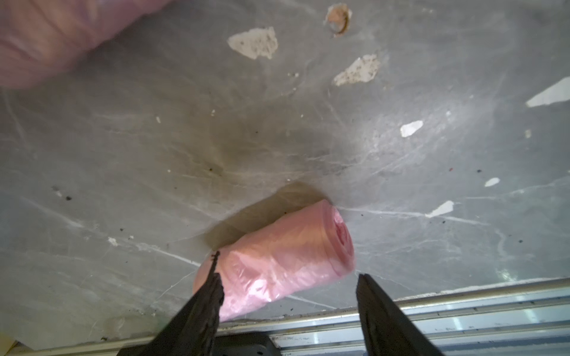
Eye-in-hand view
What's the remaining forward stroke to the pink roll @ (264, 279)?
~0.4 in

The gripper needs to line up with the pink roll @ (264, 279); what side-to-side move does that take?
0.5 in to the left

